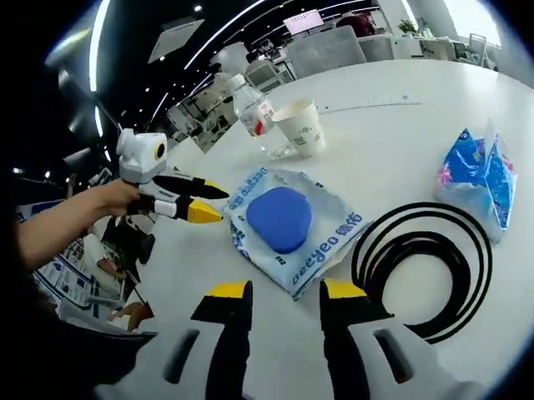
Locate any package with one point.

(324, 237)

